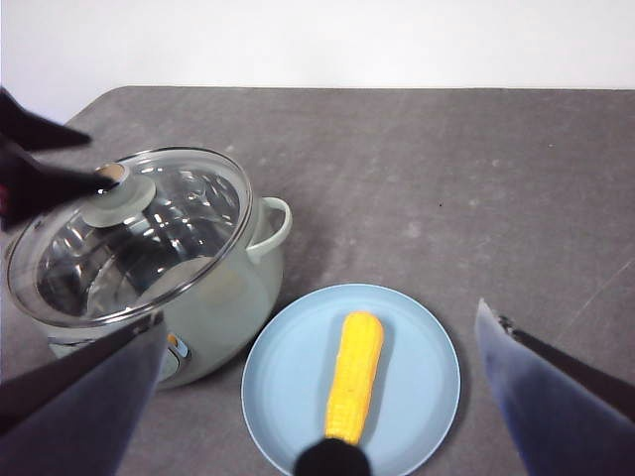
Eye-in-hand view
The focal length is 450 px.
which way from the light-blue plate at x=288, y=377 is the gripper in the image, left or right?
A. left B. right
B
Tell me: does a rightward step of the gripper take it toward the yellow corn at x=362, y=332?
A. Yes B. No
A
